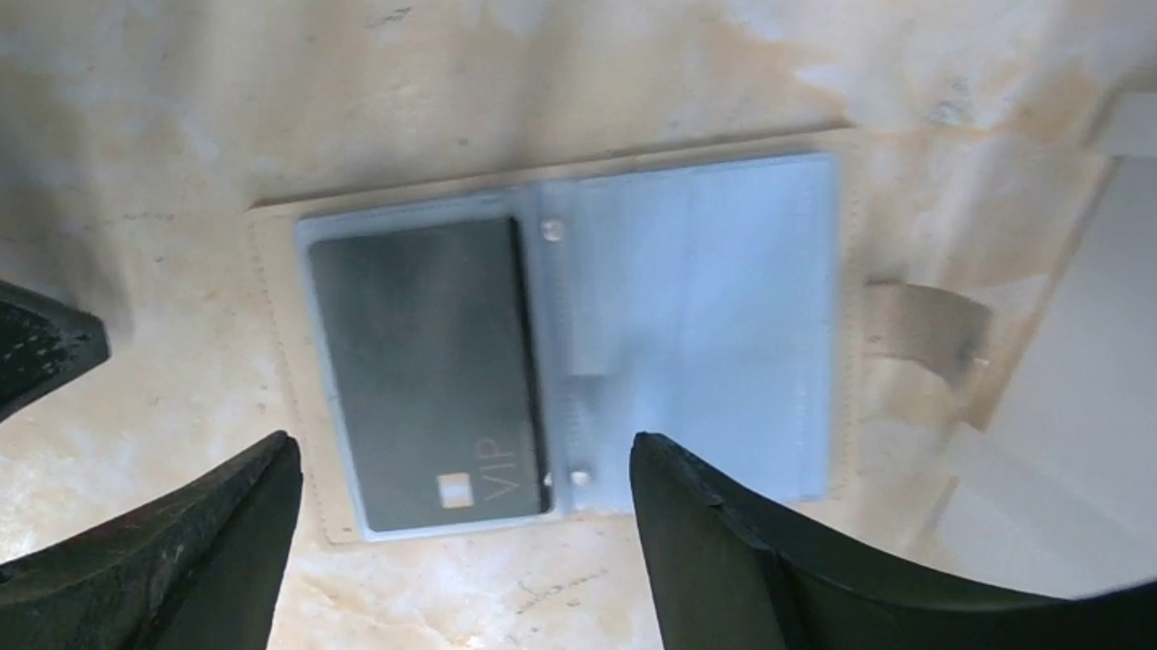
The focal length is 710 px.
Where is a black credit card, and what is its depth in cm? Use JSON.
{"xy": [422, 285], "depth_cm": 19.0}
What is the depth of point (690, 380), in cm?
19.9
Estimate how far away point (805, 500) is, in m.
0.212
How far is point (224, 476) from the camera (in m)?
0.113
